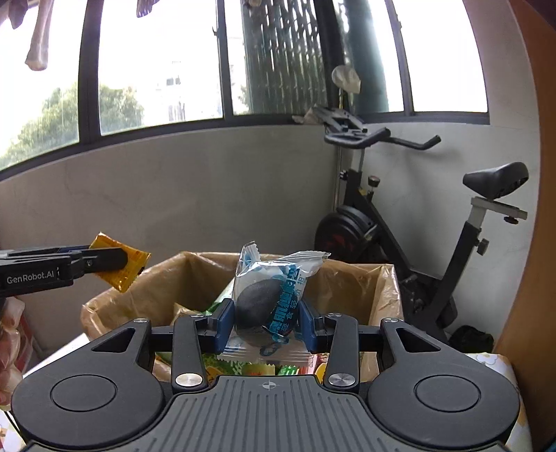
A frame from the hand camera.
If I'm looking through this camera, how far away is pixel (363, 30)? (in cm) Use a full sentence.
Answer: From the lens, pixel (363, 30) is about 120.2 cm away.
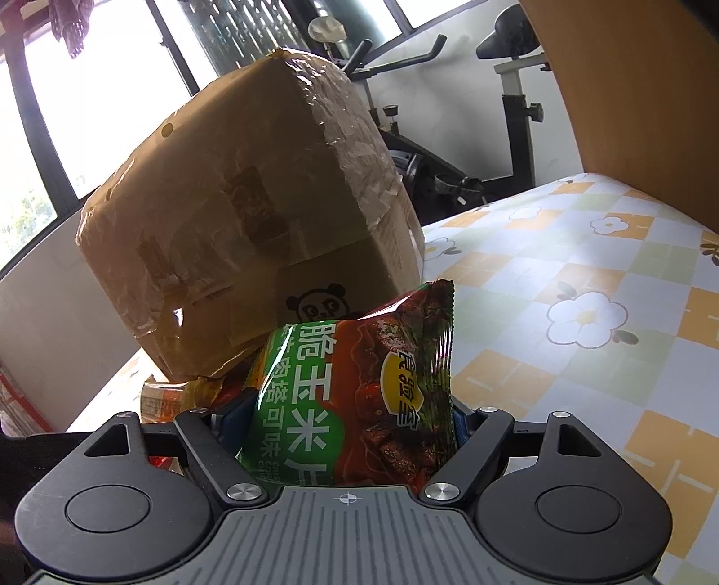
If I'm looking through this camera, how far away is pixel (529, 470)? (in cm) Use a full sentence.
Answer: From the lens, pixel (529, 470) is about 5.9 cm away.
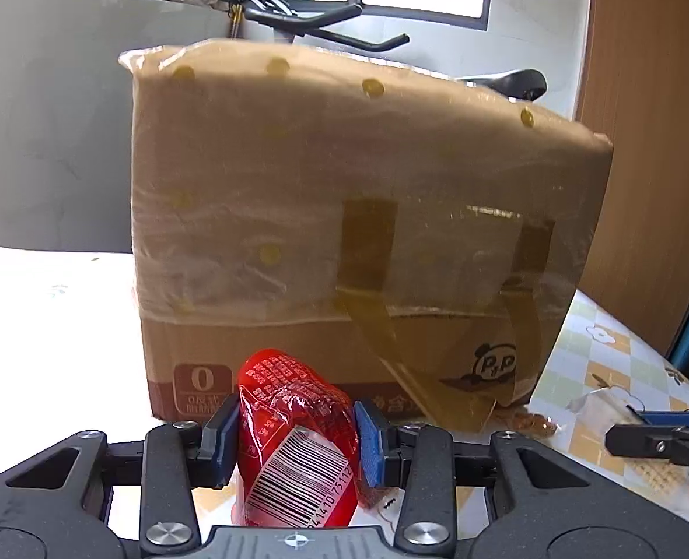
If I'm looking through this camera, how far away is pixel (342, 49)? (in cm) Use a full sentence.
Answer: From the lens, pixel (342, 49) is about 137.1 cm away.
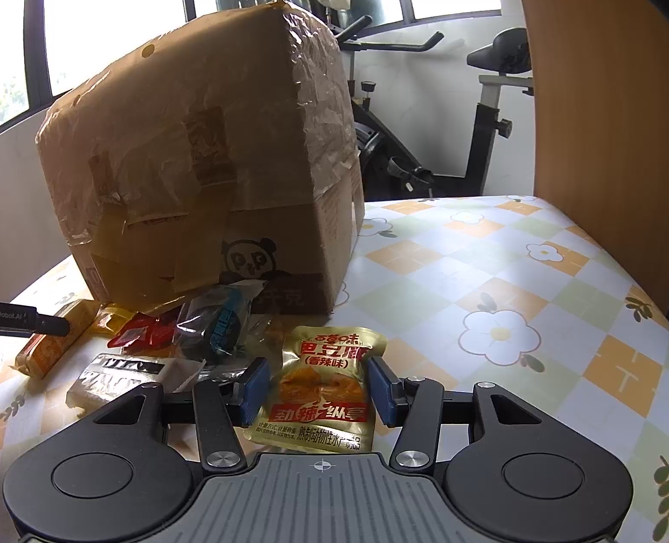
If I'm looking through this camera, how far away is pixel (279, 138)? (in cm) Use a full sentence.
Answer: From the lens, pixel (279, 138) is about 18.0 cm away.
